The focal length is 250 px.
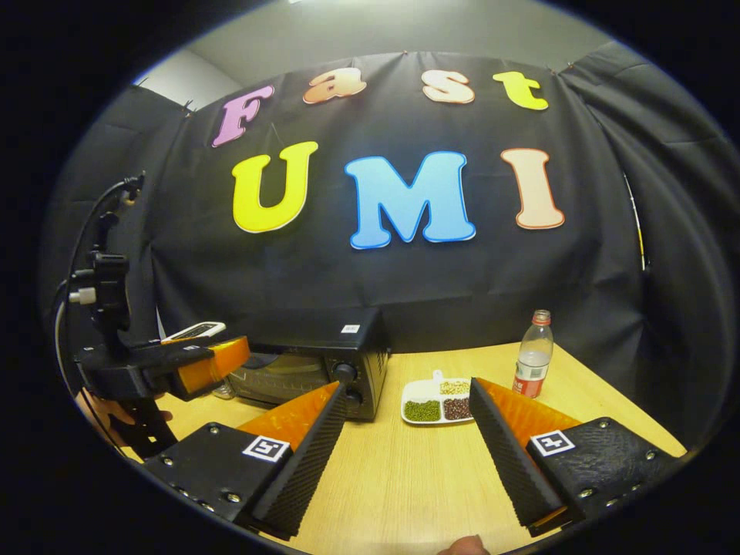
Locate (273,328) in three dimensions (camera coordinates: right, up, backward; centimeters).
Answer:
(-20.9, -12.1, -48.8)

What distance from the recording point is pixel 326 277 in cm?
70.2

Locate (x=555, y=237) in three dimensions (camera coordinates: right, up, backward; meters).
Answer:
(0.532, 0.140, -0.560)

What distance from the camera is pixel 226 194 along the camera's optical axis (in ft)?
2.381

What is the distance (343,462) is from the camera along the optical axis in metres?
0.286

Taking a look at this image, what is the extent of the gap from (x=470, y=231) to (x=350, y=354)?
471 mm

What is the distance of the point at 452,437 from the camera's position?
315 mm

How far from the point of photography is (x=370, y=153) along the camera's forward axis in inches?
25.24

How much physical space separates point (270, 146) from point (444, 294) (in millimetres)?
797

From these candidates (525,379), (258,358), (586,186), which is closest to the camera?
(525,379)

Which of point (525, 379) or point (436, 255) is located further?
point (436, 255)

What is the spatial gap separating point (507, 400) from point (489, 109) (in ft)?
2.990

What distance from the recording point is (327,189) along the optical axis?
2.204ft

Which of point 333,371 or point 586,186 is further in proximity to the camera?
point 586,186

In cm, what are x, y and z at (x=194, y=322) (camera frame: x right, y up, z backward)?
(-68.1, -18.5, -75.3)

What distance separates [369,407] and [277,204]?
2.185 ft

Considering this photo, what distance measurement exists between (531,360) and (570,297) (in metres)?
0.431

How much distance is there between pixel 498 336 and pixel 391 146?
2.326 ft

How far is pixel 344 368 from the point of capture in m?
0.368

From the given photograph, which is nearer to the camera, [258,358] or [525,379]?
[525,379]

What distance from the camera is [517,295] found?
605 mm

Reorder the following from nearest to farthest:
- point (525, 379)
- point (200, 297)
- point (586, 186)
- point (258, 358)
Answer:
point (525, 379), point (258, 358), point (586, 186), point (200, 297)

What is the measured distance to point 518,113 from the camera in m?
0.545
